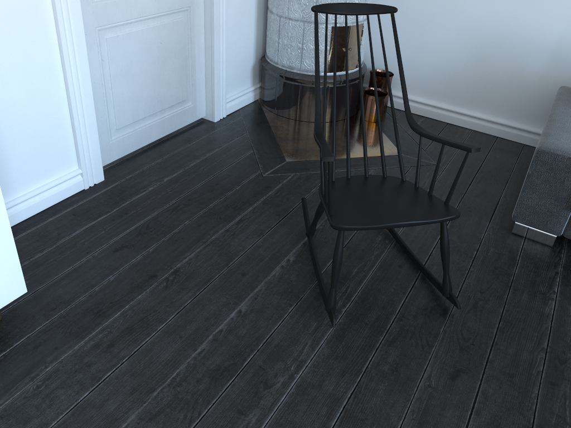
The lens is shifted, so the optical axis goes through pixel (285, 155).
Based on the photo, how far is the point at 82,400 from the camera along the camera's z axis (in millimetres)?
1520

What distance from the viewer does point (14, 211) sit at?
2214 mm

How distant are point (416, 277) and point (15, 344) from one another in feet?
5.08

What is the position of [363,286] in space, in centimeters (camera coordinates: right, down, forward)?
(32, 54, 203)

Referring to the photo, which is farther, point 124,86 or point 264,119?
point 264,119

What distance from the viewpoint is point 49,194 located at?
235cm

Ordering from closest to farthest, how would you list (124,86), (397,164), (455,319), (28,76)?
(455,319)
(28,76)
(124,86)
(397,164)

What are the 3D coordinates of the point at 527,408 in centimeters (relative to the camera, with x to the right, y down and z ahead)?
(79, 82, 159)

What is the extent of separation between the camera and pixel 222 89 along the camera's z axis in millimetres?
3268

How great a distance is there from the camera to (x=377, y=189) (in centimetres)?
205

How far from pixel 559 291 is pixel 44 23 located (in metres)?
2.46

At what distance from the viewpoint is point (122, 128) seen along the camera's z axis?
273 cm

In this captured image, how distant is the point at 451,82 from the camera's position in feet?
11.3

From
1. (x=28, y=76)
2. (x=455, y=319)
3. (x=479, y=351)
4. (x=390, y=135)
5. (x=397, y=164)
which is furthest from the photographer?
(x=390, y=135)

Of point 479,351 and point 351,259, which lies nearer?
point 479,351

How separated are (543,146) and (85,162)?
218cm

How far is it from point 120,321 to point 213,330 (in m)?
0.34

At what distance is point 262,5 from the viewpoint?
3.42 metres

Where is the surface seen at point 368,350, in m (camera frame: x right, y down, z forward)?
(0.30, 0.70, 1.75)

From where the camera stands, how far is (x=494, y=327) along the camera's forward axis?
1.88m

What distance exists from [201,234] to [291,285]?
1.67 feet

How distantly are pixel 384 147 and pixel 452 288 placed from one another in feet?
4.07

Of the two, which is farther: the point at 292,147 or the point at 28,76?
the point at 292,147
